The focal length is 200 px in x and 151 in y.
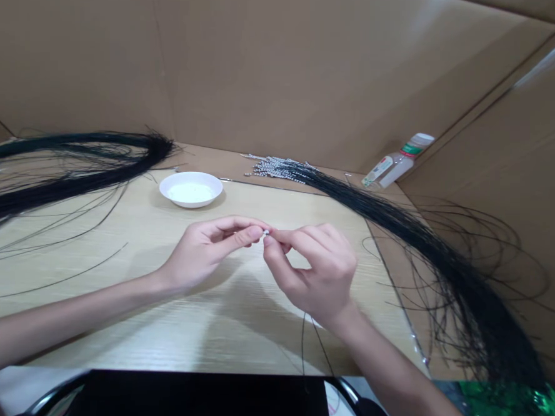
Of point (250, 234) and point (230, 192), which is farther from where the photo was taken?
point (230, 192)

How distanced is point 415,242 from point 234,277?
1.307ft

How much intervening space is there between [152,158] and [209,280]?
40.7cm

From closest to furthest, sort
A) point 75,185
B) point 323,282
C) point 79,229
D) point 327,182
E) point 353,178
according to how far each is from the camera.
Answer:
1. point 323,282
2. point 79,229
3. point 75,185
4. point 327,182
5. point 353,178

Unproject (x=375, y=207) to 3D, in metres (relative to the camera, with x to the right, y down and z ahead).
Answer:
(0.254, -0.002, 0.535)

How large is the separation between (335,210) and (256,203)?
7.65 inches

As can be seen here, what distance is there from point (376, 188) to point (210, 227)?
1.846 feet

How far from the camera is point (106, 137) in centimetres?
46.9

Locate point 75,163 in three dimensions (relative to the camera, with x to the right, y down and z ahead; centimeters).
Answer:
(-44.1, -13.0, 39.0)

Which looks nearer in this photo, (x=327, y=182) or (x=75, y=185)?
(x=75, y=185)

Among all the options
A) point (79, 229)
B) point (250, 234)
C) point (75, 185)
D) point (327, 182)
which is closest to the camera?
point (250, 234)

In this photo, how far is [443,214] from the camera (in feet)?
1.651

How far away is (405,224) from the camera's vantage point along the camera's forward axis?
50.2cm

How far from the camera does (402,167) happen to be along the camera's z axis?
554 millimetres

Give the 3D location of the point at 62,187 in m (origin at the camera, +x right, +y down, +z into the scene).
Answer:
(-0.416, -0.051, 0.344)

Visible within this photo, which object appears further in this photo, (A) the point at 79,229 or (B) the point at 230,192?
(B) the point at 230,192

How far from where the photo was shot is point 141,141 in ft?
1.622

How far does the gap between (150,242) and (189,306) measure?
148 mm

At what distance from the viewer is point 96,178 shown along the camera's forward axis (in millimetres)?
379

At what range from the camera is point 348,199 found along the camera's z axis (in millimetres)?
534

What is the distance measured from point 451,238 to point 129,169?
2.467 ft

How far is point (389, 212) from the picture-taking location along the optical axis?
532mm

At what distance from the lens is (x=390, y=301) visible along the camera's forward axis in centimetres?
34.4
